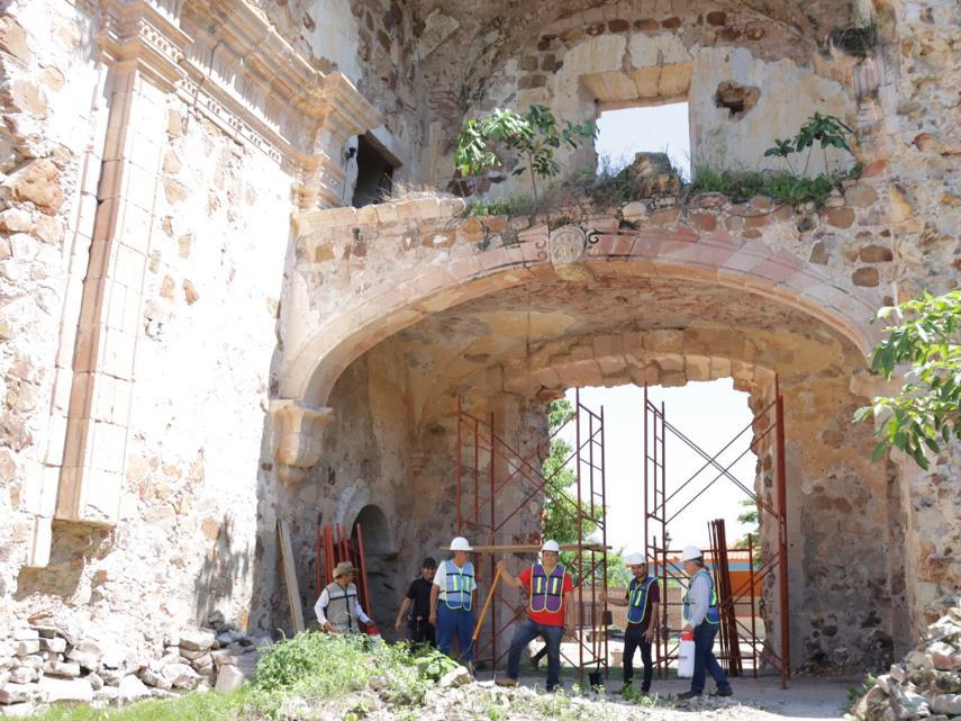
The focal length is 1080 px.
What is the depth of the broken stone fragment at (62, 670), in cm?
618.0
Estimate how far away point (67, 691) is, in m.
6.094
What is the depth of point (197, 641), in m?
7.215
